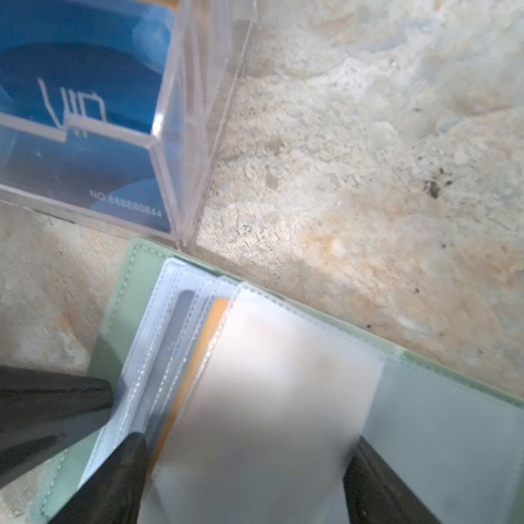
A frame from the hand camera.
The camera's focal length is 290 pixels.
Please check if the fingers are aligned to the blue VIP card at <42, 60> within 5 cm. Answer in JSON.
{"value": false}
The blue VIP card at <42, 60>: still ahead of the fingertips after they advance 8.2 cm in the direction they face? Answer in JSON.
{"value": false}
